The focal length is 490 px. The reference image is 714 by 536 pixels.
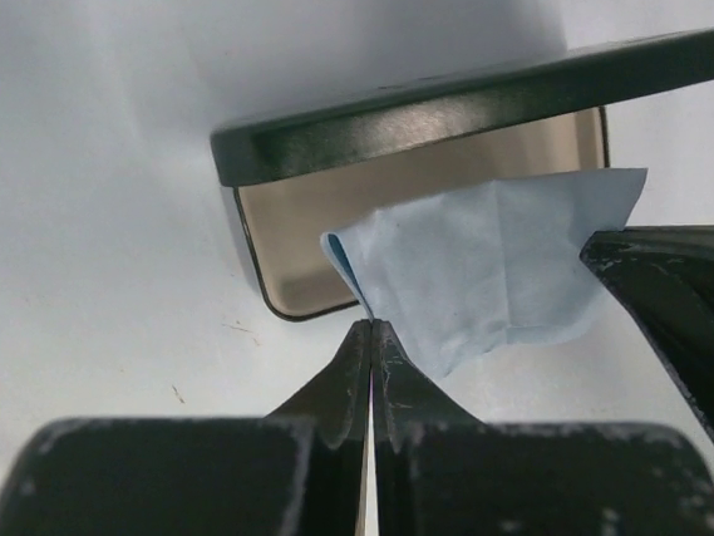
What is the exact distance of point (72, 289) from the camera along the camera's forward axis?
194 millimetres

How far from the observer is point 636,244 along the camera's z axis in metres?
0.158

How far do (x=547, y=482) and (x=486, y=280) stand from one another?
0.161m

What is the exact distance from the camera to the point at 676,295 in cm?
14.9

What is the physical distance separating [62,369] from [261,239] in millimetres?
95

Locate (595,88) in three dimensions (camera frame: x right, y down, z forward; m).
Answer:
(0.067, -0.050, 0.133)

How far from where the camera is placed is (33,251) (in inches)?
7.37

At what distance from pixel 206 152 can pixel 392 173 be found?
76mm

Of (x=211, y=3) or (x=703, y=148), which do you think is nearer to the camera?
(x=211, y=3)

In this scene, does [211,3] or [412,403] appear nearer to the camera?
[412,403]

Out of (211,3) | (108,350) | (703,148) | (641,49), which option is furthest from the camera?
(703,148)

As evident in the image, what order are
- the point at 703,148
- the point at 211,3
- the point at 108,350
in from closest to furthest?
1. the point at 211,3
2. the point at 108,350
3. the point at 703,148

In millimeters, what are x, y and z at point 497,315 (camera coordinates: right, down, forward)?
(55, 19, 191)

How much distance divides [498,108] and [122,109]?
136 mm

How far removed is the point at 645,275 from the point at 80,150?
0.204m

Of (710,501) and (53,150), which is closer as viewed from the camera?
(710,501)

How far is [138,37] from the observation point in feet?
0.583

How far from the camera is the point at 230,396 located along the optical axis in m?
0.220

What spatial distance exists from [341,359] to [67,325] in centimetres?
14.2

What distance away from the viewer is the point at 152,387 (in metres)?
0.211

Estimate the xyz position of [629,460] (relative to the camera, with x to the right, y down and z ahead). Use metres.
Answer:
(0.018, 0.013, 0.032)

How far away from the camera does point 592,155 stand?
229mm

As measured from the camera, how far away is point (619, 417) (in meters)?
0.279
